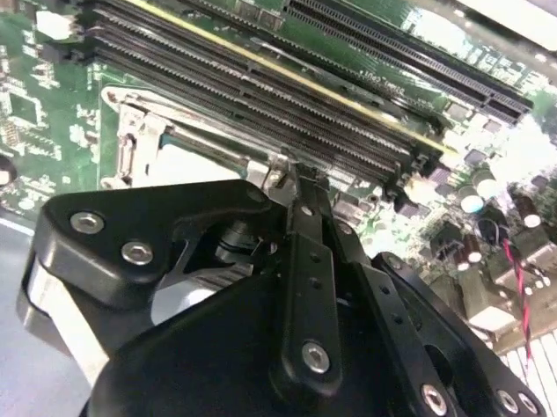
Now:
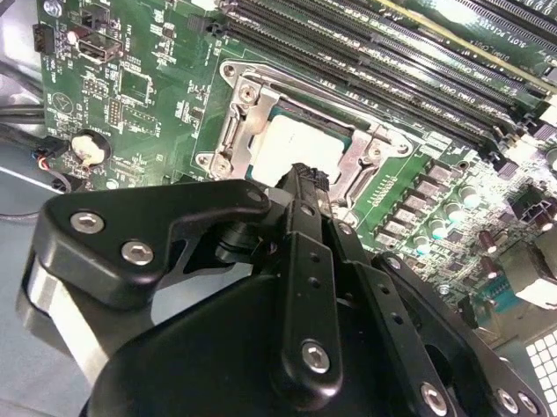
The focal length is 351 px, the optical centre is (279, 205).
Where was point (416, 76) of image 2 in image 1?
[306, 109]
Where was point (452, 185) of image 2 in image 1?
[365, 218]
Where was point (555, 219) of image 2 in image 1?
[470, 259]
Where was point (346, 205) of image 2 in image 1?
hidden
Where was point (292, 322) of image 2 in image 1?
on the gripper
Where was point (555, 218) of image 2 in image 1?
[469, 258]
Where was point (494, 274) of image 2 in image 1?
hidden
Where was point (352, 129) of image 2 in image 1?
[247, 160]
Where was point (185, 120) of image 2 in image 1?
[81, 144]
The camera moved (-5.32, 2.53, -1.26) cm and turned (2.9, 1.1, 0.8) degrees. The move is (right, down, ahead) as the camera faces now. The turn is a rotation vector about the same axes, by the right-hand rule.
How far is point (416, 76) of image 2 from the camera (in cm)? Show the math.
In image 1: (306, 109)
Lens distortion: small
Corrected for the turn = (306, 109) rotated by (-2.9, -1.1, -0.8) degrees = (298, 128)
Parallax in x = 298 - 416 = -118 px
Pixels from centre = 298 - 279 = 19 px
Depth = (focal length * move right - pixels from centre * move ahead) / parallax = (351 * (-5.32) - 19 * (-1.26)) / (-118) = (-1867.32 - (-23.94)) / (-118) = -1843.38 / (-118) = 15.6 cm
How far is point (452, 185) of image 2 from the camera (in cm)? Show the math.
In image 1: (365, 218)
Lens distortion: small
Corrected for the turn = (365, 218) rotated by (-2.9, -1.1, -0.8) degrees = (358, 235)
Parallax in x = 358 - 452 = -94 px
Pixels from centre = 358 - 279 = 79 px
Depth = (focal length * move right - pixels from centre * move ahead) / parallax = (351 * (-5.32) - 79 * (-1.26)) / (-94) = (-1867.32 - (-99.54)) / (-94) = -1767.78 / (-94) = 18.8 cm
